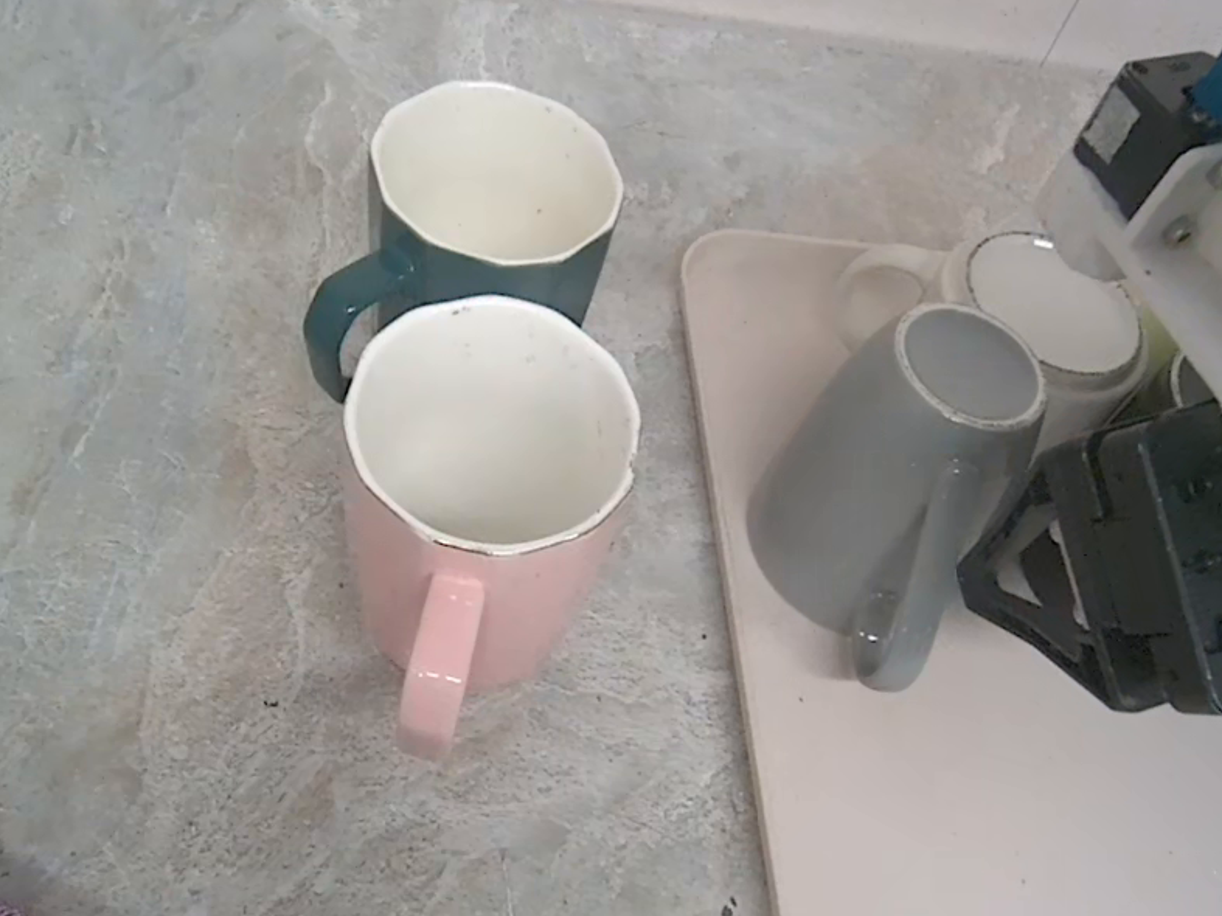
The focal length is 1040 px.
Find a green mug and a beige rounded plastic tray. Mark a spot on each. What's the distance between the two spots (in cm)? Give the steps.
Green mug: at (496, 191), depth ~ 37.9 cm
Beige rounded plastic tray: at (1199, 896), depth ~ 36.4 cm
Difference in the image plane ~ 34.1 cm
Depth difference = 37.9 - 36.4 = 1.5 cm
Distance = sqrt(difference in the image plane**2 + depth difference**2) = sqrt(34.1**2 + 1.5**2) = 34.1 cm
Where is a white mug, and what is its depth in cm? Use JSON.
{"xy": [1065, 314], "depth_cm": 39.3}
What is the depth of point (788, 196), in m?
0.537
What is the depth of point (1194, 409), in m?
0.248
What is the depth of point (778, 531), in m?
0.395
